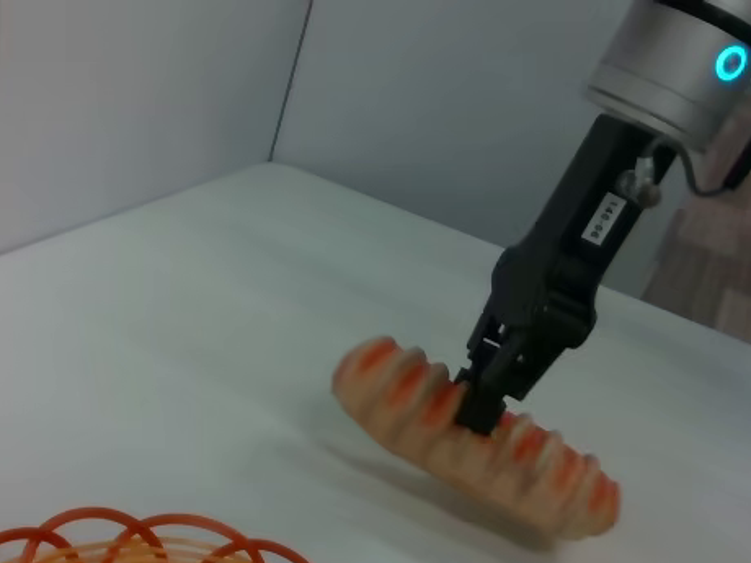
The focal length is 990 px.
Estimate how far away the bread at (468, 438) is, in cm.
43.4
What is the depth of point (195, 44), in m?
0.68
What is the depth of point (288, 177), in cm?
85.8
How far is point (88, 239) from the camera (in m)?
0.64
